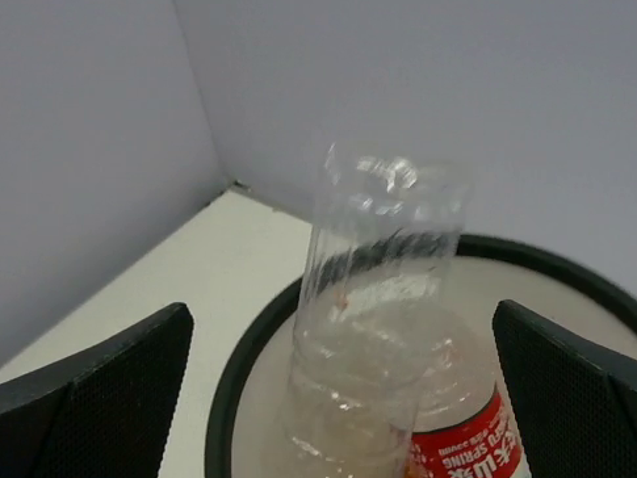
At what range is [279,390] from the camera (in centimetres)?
21.7

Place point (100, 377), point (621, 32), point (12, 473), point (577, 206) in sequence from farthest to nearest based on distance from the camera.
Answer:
point (577, 206)
point (621, 32)
point (100, 377)
point (12, 473)

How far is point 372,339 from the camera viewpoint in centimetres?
24.5

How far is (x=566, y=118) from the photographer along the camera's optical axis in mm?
401

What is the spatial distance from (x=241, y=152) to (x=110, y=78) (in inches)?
7.73

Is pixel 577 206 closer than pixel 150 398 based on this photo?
No

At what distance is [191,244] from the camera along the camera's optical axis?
0.63 meters

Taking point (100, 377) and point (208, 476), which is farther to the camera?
point (208, 476)

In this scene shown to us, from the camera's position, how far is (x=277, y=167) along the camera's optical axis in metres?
0.70

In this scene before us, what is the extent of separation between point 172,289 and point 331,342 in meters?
0.38

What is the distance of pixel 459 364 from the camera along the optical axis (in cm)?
24.7

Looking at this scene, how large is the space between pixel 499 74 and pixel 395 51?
100 millimetres

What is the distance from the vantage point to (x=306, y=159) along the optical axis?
64.8 centimetres

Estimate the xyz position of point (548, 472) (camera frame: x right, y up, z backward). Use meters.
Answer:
(0.050, -0.050, -0.108)

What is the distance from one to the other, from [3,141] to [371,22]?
38.1 cm

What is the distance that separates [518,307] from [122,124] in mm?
588

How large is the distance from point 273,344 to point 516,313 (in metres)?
0.11

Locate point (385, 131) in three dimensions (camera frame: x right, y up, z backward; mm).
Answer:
(70, 111, -536)

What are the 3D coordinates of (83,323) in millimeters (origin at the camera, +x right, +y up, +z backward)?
(-249, -90, -560)

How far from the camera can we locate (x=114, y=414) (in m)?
0.10

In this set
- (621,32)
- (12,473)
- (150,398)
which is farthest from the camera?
(621,32)

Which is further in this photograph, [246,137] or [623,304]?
[246,137]

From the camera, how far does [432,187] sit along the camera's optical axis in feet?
1.75
